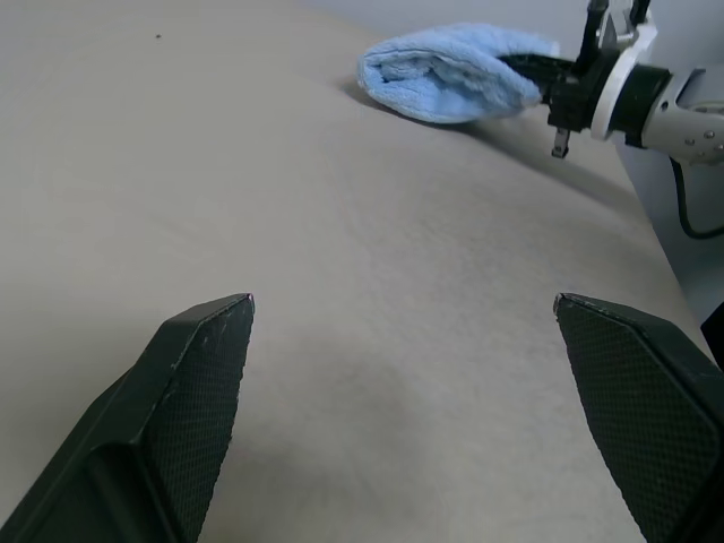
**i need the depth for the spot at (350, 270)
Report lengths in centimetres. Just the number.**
22.1

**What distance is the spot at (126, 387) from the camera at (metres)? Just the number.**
0.063

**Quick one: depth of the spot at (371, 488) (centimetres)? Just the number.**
14.3

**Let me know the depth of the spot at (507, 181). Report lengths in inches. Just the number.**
14.0

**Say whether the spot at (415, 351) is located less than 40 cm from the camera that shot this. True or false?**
true

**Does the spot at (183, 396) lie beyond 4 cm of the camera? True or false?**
true

